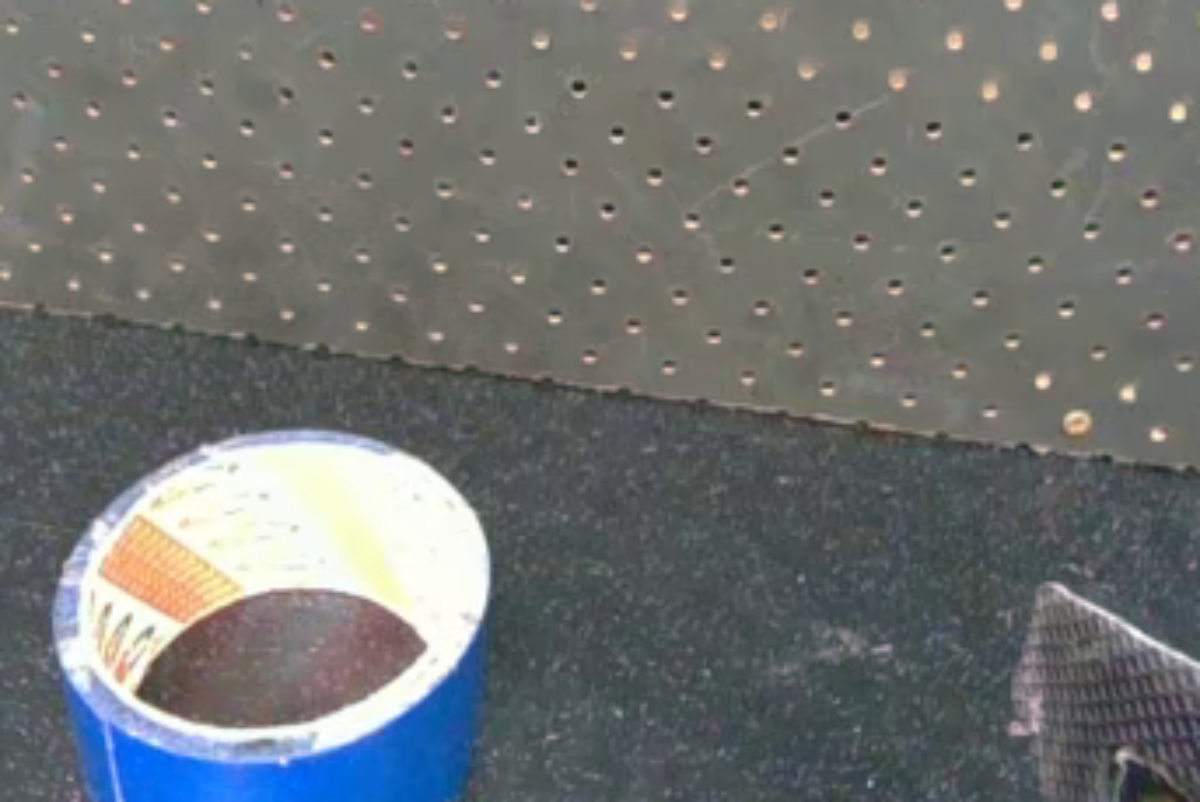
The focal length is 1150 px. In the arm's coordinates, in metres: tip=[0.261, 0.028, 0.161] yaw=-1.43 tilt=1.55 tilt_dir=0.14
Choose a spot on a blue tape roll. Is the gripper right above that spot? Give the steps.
Blue tape roll: at (281, 646)
Where the gripper would land: below the picture
Error right in the picture ≈ -0.046 m
Error up in the picture ≈ 0.127 m
Picture right, in the arm's axes = (cos(yaw), sin(yaw)) = (cos(-1.43), sin(-1.43)) = (0.140, -0.990)
Picture up, in the arm's axes = (-sin(yaw), cos(yaw)) = (0.990, 0.140)
Move = error right × picture right + error up × picture up = -0.046 × (0.140, -0.990) + 0.127 × (0.990, 0.140) = (0.119, 0.063) m
Target = tip + move = (0.261, 0.028) + (0.119, 0.063) = (0.380, 0.091) m
Distance to move = √(0.119² + 0.063²) = 0.135 m
Lined up (within 0.02 m)? 0.135 ≥ 0.02, so no
